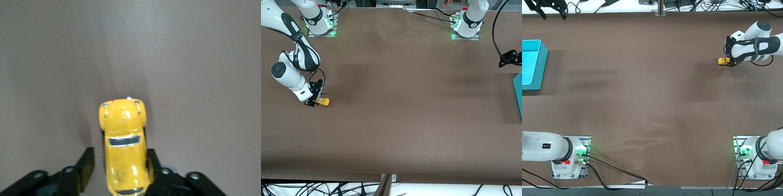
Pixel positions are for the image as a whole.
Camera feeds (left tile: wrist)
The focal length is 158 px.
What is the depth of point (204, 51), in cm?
16.8
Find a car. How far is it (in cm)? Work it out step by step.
Location: (123, 139)
Edge pixels: (104, 149), (145, 145)
Apparent size = √((145 - 104)² + (149 - 145)²) = 41 px
Actual size ≈ 3.5 cm
Distance = focal length · actual size / apparent size = 158 · 3.5 / 41 = 13.5 cm
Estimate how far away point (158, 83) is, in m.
0.167
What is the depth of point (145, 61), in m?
0.166
